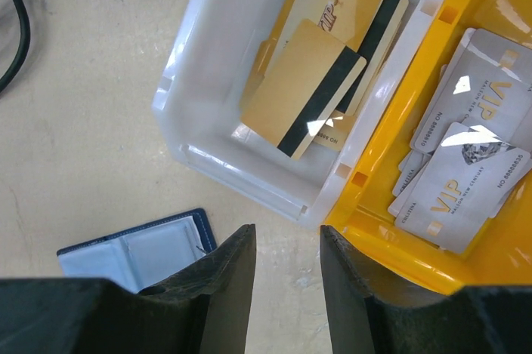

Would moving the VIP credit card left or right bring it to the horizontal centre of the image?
left
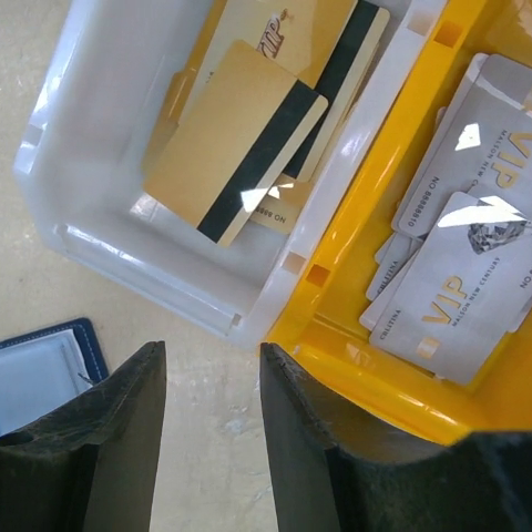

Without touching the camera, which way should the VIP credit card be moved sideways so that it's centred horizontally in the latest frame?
left
